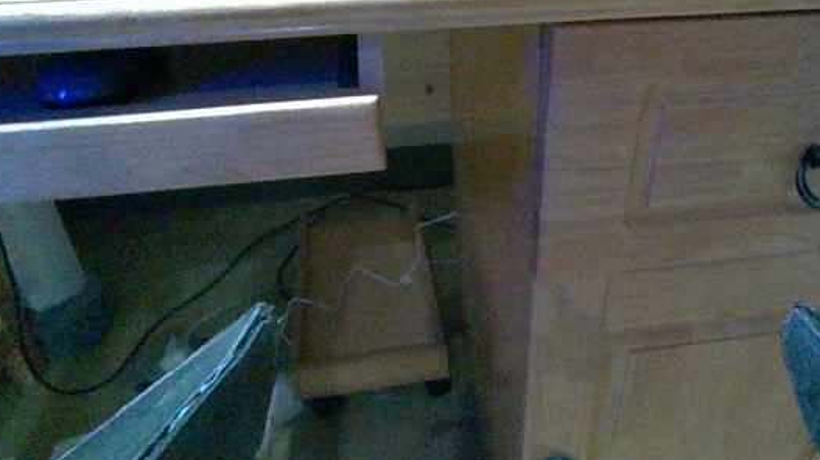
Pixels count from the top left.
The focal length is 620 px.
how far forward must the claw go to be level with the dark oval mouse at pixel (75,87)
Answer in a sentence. In the gripper's forward direction, the gap from the tips to the dark oval mouse at pixel (75,87) measures 23.7 cm.
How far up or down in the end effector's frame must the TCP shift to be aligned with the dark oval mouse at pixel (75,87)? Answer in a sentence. The gripper's vertical error to the dark oval mouse at pixel (75,87), expressed in its own frame, is 4.7 cm down.
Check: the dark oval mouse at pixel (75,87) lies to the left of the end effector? Yes
